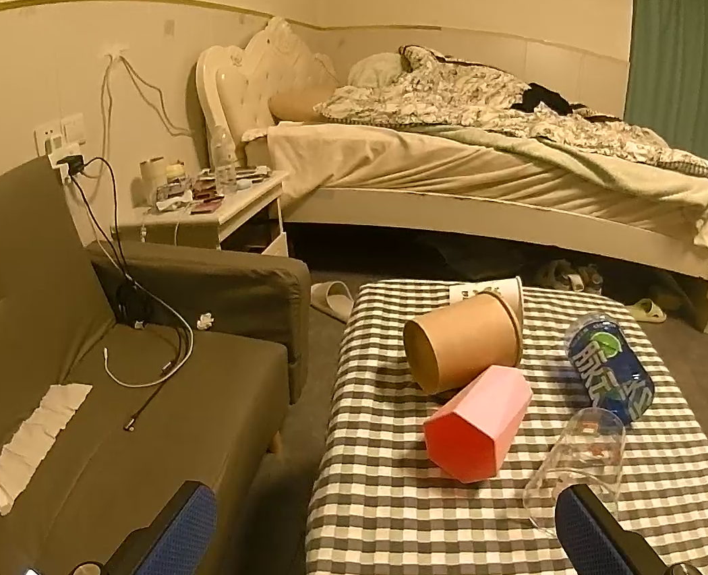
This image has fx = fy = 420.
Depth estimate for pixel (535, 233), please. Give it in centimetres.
Approximately 136 cm.
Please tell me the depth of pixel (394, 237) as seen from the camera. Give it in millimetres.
Pixel (394, 237) sits about 1854 mm away.
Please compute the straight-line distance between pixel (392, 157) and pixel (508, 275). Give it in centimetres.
About 69 cm apart.
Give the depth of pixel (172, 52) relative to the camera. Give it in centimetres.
I'd say 118 cm.
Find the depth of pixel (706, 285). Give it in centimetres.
I'd say 129 cm.
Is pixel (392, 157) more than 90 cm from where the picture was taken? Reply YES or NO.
YES.
